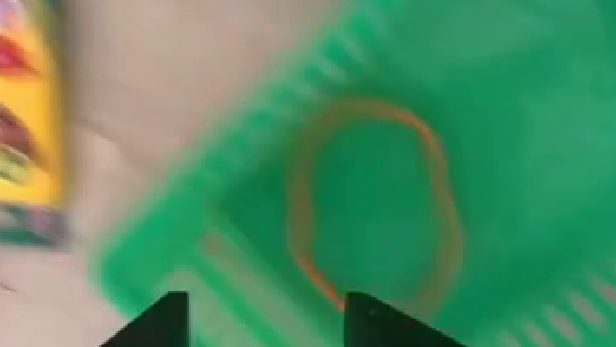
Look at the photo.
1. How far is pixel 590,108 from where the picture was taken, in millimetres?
About 165 millimetres from the camera.
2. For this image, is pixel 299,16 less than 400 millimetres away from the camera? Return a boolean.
True
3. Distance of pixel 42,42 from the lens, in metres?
I'd estimate 0.16 metres.
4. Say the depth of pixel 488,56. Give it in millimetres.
Somewhere near 163 millimetres.
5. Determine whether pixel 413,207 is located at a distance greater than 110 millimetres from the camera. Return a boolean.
True
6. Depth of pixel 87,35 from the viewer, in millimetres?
166 millimetres, roughly.
